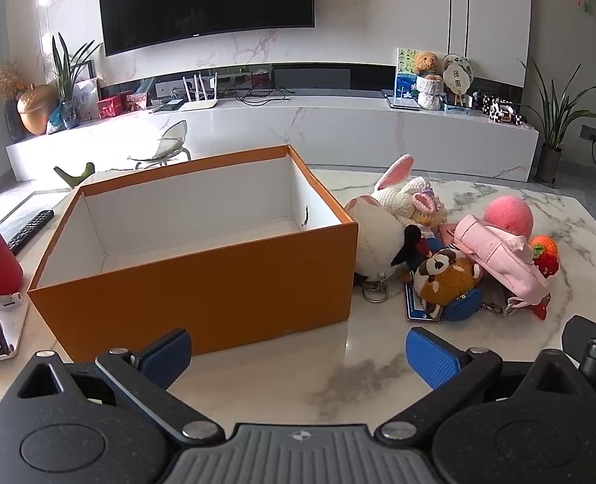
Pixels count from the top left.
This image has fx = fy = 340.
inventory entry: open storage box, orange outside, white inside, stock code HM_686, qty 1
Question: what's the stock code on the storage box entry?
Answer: it's HM_686

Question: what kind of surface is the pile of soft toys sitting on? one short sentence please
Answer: they're on a pale, marble-look tabletop with grey veining.

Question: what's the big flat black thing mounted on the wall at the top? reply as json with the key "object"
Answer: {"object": "tv"}

Question: Depth of the box at pixel (208, 284) from the viewer? Give it in millimetres. No need to be exact.
Answer: 266 mm

Question: From where the camera sits, does the spot at pixel (462, 304) lie nearer than the surface at (44, 105)?
Answer: Yes

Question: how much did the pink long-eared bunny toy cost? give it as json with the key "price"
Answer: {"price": "can't tell from the photo"}

